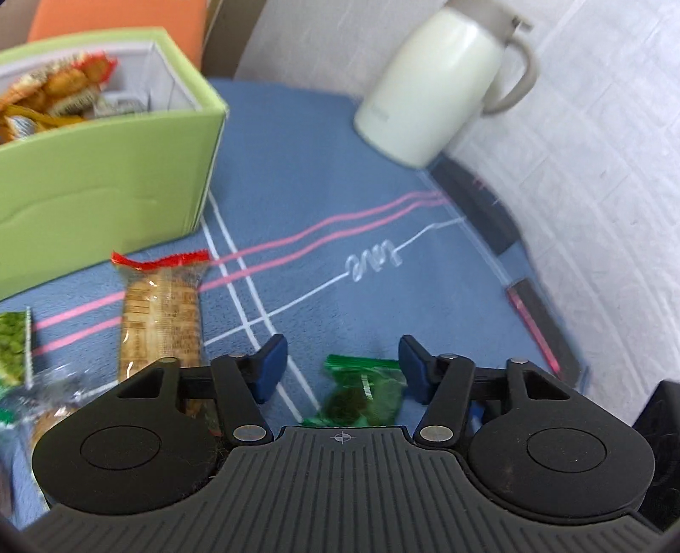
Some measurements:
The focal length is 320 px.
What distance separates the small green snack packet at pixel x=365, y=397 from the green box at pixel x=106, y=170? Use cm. 15.7 cm
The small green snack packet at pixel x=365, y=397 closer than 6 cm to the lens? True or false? false
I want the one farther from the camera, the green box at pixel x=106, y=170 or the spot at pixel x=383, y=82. the spot at pixel x=383, y=82
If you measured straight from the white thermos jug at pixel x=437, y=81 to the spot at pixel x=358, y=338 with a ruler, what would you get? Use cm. 30.6 cm
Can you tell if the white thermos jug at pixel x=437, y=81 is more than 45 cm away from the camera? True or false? false
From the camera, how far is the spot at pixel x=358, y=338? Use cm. 20.4 cm
